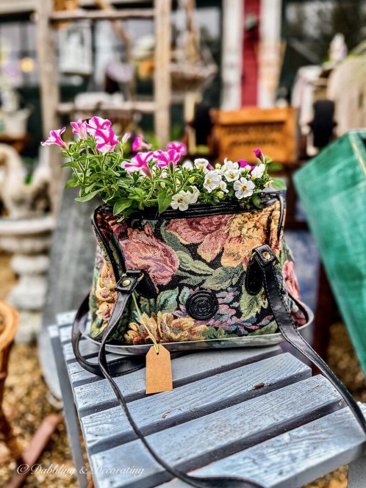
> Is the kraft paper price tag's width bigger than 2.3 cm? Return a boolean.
true
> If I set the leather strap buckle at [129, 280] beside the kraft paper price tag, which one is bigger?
kraft paper price tag
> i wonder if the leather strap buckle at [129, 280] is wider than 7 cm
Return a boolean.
false
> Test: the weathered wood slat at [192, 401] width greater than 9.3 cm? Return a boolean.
false
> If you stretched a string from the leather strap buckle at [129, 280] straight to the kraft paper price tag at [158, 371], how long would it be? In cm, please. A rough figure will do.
15
